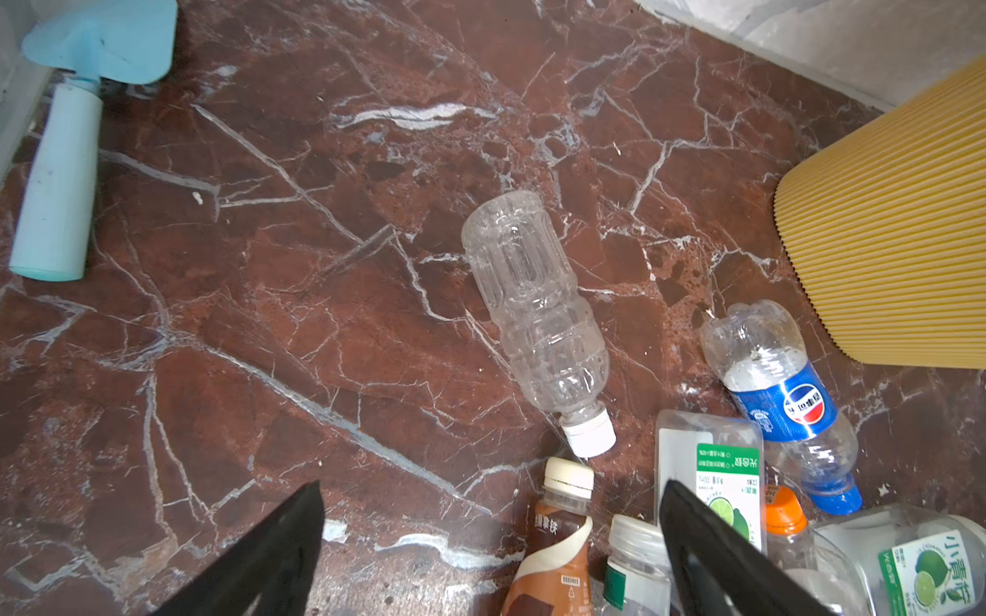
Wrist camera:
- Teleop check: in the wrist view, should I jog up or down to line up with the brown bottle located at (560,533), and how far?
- 12 cm down
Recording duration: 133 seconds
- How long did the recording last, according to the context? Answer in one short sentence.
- The recording lasted 133 seconds.
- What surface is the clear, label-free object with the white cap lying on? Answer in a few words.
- A reddish-brown marbled surface
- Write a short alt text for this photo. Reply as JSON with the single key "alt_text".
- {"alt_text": "Several plastic bottles, a light blue toy shovel and a yellow ridged object on a reddish-brown marbled surface"}
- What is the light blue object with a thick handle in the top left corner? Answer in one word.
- Shovel
